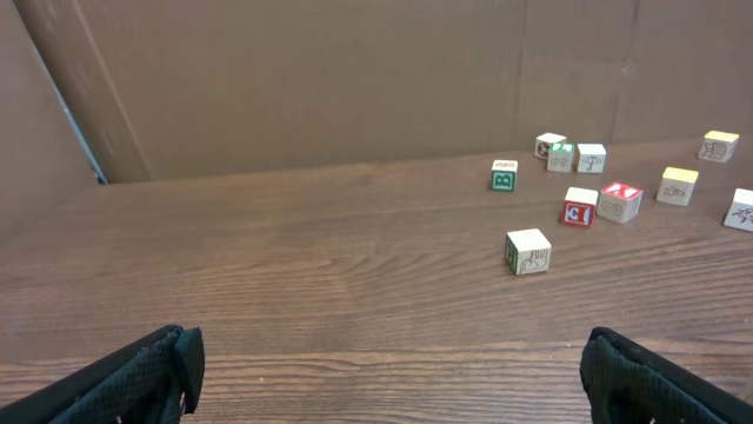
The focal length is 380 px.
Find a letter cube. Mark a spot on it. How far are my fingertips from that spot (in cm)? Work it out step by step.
Where the fingertips would meet: pixel (374, 348), depth ≈ 9.5 cm
Letter cube: pixel (718, 147), depth ≈ 49.0 cm
Ahead = object depth - fingertip depth = 49.0 - 9.5 = 39.5 cm
Right of the fingertips ≈ 44.1 cm
Down from the fingertips ≈ -11.9 cm
Total distance = √(ahead² + right² + down²) = √(39.5² + 44.1² + (-11.9)²) = 60.4 cm
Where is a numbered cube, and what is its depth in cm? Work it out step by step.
Pixel: (620, 196)
Edge pixels: (600, 195), (638, 209)
Size in the image = √((638 - 600)² + (209 - 195)²) = 40 px
Physical size ≈ 4.0 cm
Depth = focal length · physical size / size in the image = 380 · 4.0 / 40 = 38.0 cm
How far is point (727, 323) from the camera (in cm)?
28.3
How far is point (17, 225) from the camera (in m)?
0.558
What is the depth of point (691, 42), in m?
0.507
